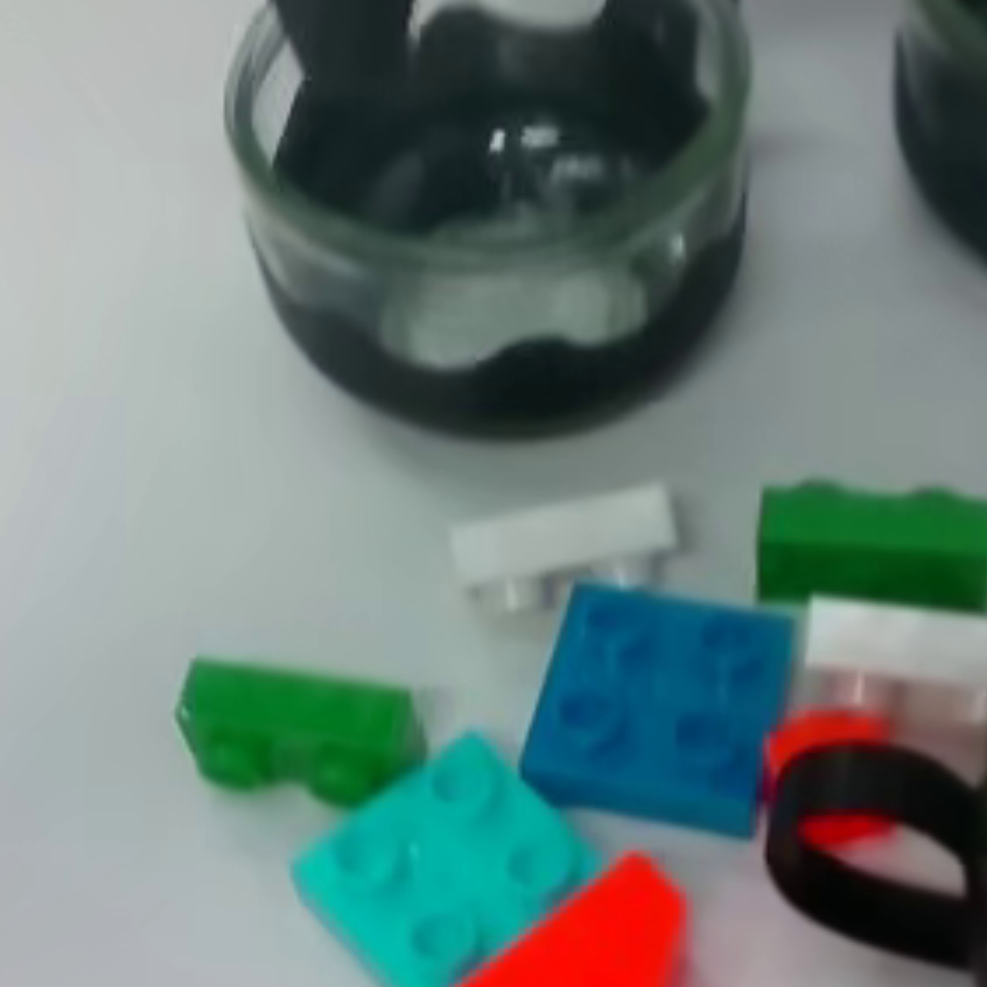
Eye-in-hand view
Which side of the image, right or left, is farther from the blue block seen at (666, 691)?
left
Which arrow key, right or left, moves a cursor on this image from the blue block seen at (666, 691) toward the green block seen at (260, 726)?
left
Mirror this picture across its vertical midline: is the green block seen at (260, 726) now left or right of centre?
right
